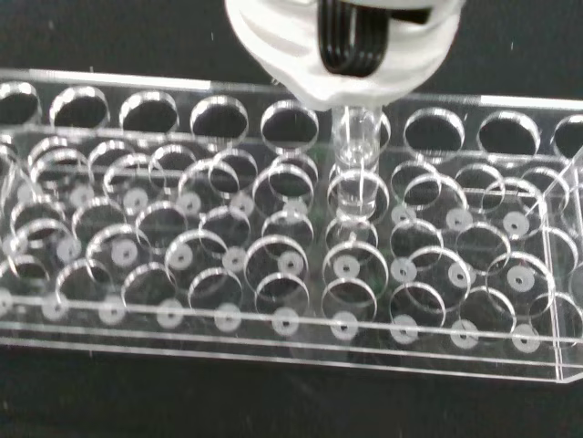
point (494, 140) z-depth (cm):
26
camera range to point (558, 399) (cm):
22
point (159, 372) z distance from camera (cm):
22
estimated depth of point (255, 267) (cm):
24
